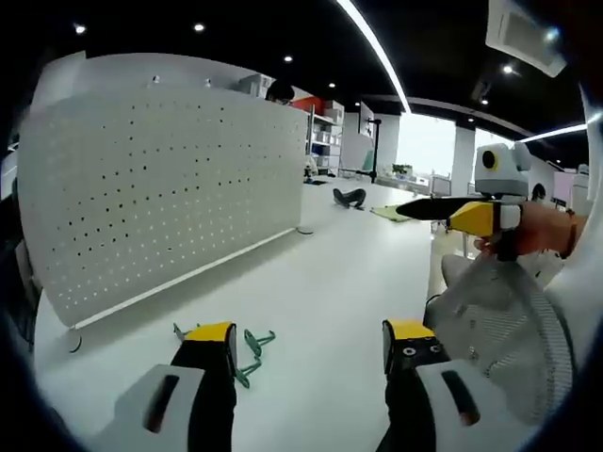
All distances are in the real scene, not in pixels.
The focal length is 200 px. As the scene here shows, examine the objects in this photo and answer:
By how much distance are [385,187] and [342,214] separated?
3.834 ft

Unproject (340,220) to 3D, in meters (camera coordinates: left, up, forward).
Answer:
(-0.133, 0.038, 0.759)

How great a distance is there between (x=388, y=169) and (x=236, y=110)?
3922 mm

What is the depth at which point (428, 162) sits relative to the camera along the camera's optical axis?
4370 mm

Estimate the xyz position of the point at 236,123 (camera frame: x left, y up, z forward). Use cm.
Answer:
(14.3, 22.2, 35.3)

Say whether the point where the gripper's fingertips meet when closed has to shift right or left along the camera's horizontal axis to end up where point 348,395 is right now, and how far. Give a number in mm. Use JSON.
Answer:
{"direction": "right", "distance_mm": 52}

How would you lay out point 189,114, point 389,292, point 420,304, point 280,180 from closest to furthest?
point 189,114
point 420,304
point 389,292
point 280,180

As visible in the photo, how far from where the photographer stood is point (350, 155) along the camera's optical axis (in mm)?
5099

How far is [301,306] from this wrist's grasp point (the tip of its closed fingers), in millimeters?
213

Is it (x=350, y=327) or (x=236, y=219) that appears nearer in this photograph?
(x=350, y=327)

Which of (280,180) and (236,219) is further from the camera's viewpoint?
(280,180)

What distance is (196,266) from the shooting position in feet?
1.217

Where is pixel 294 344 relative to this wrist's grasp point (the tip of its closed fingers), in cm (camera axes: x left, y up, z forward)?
(1.4, -10.9, 12.3)

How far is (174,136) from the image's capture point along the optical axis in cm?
25.6

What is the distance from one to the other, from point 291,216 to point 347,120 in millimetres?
5599

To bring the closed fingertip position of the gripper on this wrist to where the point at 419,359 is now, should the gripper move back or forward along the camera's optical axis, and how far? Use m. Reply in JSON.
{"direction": "back", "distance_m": 0.063}

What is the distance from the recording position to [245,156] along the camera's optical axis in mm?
403

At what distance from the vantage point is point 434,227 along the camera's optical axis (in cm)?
317.4

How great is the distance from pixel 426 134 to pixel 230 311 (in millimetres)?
5875

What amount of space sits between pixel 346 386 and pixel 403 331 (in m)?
0.166

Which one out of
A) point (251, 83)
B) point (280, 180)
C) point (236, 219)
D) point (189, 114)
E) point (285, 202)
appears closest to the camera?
point (189, 114)

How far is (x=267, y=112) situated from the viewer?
40.6 centimetres

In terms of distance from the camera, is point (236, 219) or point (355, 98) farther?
point (355, 98)

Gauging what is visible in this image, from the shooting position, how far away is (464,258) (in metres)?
0.988

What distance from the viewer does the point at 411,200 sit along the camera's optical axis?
1.342 m

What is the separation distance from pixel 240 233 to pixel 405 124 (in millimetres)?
5783

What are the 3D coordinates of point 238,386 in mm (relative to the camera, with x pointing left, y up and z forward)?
(80, -185, 173)
